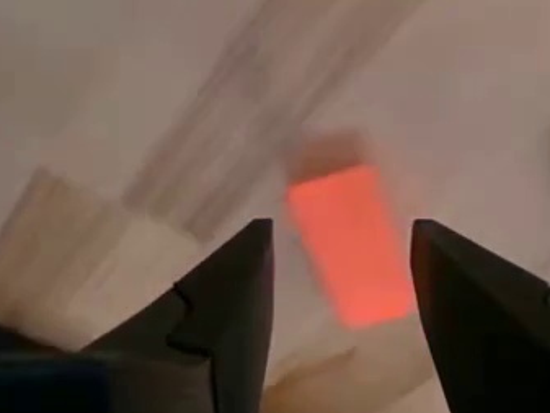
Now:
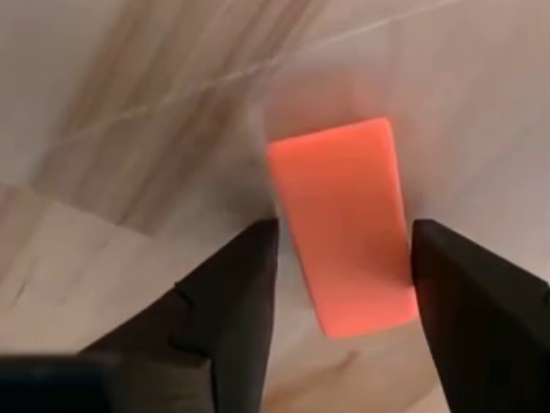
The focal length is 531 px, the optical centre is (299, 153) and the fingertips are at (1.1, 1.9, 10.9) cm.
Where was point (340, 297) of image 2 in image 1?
[352, 293]
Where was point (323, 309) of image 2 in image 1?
[335, 304]
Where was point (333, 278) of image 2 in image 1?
[342, 281]
